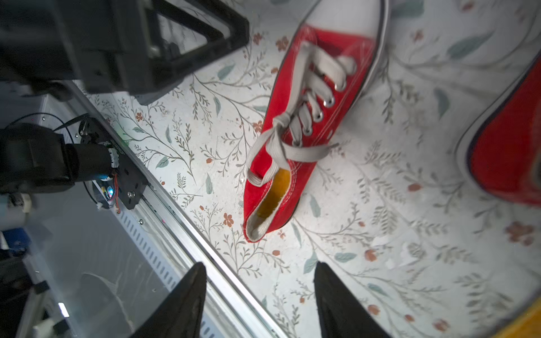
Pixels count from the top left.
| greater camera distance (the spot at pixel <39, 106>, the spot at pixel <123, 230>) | the spot at pixel <39, 106> |
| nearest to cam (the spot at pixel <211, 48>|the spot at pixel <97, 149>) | the spot at pixel <211, 48> |
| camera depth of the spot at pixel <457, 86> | 6.8 inches |
